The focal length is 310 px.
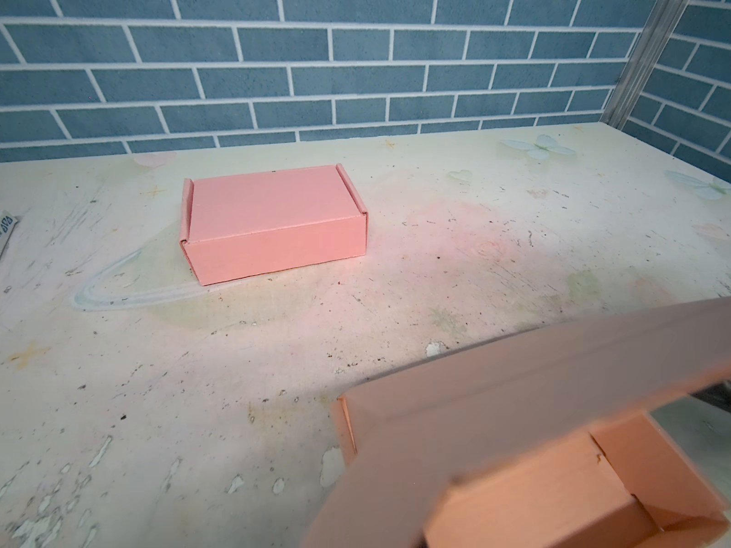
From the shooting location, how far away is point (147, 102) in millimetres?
471

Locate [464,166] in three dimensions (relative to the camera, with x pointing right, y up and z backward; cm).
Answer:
(14.7, 14.6, -46.0)

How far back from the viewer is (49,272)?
0.29 m

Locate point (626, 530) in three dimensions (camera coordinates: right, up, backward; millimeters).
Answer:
(139, -127, -146)

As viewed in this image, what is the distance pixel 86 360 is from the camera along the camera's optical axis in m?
0.22

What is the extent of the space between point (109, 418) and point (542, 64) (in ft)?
2.46

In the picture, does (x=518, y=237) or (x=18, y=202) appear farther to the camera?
(x=18, y=202)

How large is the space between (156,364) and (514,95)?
0.68 m

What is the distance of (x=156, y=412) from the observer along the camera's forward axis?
0.20 meters

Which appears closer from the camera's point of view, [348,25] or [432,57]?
[348,25]

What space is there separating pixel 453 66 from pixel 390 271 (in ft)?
1.38

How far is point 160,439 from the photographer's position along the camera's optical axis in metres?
0.18

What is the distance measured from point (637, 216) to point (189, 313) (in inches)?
19.84

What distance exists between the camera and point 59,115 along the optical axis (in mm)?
458

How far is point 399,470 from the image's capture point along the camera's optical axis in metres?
0.07

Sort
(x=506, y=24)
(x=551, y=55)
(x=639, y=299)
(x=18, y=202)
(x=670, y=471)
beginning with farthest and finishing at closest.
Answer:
(x=551, y=55), (x=506, y=24), (x=18, y=202), (x=639, y=299), (x=670, y=471)

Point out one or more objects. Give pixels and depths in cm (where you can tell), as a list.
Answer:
- lid [571, 379]
- open tray [547, 498]: 15.4 cm

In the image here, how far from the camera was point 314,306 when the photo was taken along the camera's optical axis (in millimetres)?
259
